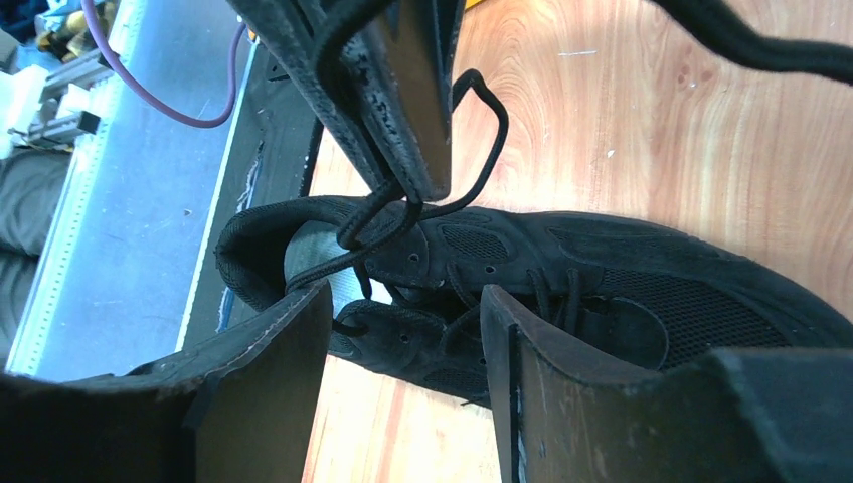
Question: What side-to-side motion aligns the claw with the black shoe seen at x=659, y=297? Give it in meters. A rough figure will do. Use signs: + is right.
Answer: 0.09

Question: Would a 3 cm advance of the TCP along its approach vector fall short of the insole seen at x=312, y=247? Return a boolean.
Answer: true

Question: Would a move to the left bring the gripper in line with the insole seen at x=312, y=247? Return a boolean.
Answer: true

